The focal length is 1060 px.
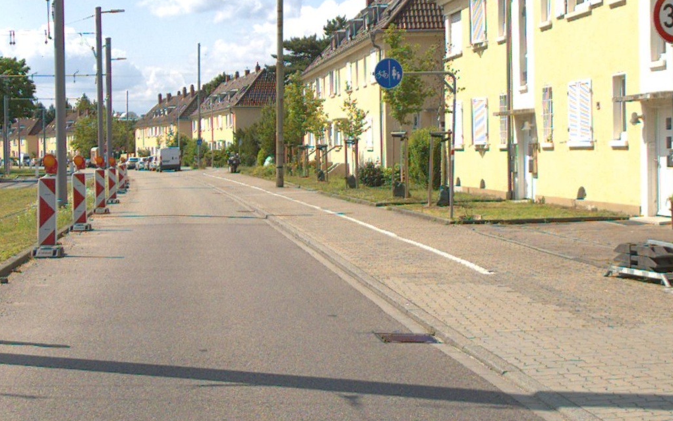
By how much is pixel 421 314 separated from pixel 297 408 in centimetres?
407

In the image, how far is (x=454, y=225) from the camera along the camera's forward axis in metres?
21.0

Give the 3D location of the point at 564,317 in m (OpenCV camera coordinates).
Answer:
(2.08, 0.93, 10.07)

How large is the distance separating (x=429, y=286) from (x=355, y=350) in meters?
3.82

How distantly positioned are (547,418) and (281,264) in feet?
29.1

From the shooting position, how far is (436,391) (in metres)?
7.19

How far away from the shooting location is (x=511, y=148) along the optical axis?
1185 inches

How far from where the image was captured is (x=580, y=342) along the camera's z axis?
8791mm

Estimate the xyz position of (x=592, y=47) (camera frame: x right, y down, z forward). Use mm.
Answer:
(5715, -3500, 24482)

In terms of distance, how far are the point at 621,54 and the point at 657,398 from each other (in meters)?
17.0

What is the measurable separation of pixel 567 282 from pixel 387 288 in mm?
2117

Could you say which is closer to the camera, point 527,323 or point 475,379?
point 475,379

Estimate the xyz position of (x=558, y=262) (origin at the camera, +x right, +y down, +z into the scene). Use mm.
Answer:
(2908, 654, 14449)

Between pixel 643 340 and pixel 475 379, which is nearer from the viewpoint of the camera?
pixel 475 379

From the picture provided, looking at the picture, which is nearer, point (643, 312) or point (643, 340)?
point (643, 340)

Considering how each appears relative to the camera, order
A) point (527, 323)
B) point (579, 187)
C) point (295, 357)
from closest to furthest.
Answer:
1. point (295, 357)
2. point (527, 323)
3. point (579, 187)

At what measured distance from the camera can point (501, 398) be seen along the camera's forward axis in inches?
279

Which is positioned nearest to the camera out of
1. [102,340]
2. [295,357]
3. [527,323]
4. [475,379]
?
[475,379]

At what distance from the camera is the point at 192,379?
23.9 feet

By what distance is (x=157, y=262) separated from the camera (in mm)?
15215

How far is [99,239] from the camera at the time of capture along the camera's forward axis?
19.5m

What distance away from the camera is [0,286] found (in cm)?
1245

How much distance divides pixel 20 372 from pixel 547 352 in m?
3.97
